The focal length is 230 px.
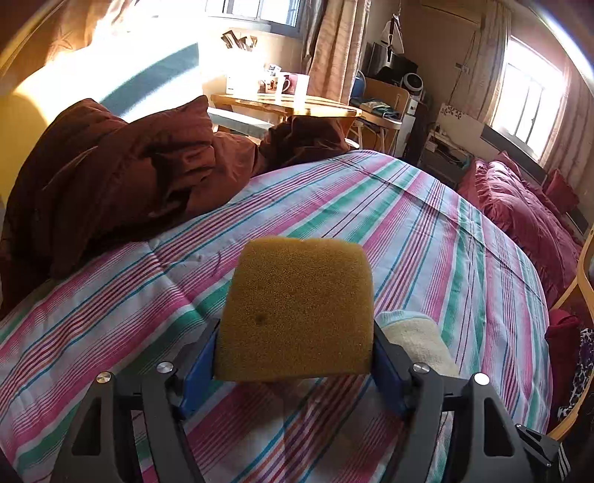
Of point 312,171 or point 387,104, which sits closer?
point 312,171

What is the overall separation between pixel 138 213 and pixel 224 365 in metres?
0.16

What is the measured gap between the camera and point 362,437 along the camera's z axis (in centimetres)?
11.2

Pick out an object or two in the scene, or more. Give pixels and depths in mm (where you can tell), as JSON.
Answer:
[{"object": "yellow-brown sponge", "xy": [297, 308], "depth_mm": 101}, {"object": "sock", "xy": [416, 338], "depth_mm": 126}, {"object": "red bed", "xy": [527, 219]}, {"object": "striped cloth", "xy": [427, 230], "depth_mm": 289}, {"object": "dark red-brown quilt", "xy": [123, 175], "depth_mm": 133}]

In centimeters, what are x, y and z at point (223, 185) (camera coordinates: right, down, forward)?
(-7.8, -8.4, 24.3)

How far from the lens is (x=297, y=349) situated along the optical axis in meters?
0.09

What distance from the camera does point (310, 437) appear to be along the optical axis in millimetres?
111

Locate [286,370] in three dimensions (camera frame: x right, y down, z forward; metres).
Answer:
(-0.002, 0.045, 0.085)

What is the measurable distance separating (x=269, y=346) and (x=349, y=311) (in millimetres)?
39

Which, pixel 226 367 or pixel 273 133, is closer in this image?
pixel 226 367

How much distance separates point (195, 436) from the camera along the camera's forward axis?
0.10m

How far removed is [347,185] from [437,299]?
0.701 ft

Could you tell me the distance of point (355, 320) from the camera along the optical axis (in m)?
0.10

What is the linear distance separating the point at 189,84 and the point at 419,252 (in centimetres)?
81.9

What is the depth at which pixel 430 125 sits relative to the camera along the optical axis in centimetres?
187.4

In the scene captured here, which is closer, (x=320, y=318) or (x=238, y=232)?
(x=320, y=318)

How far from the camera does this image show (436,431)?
40 mm

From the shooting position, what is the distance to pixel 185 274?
18.0 cm
